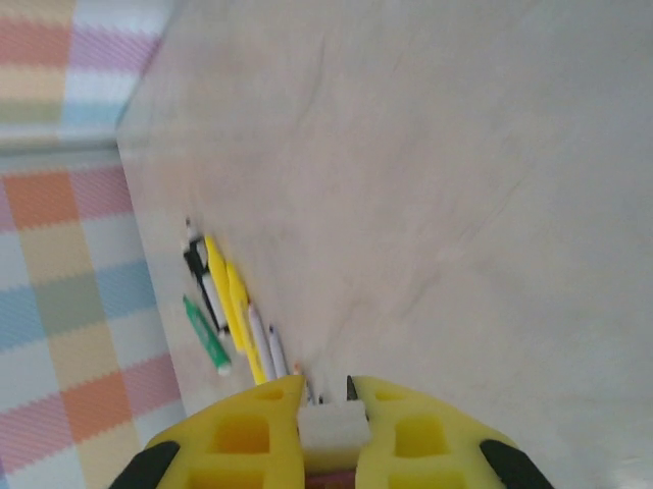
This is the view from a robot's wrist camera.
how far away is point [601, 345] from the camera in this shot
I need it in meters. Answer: About 0.14 meters from the camera.
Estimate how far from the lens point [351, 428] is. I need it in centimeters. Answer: 7 centimeters, roughly.
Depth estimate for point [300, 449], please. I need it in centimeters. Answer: Estimated at 7 centimeters.
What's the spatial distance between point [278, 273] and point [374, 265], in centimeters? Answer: Around 11 centimeters.
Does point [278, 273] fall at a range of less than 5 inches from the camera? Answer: No
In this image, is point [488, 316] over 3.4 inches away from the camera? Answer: Yes
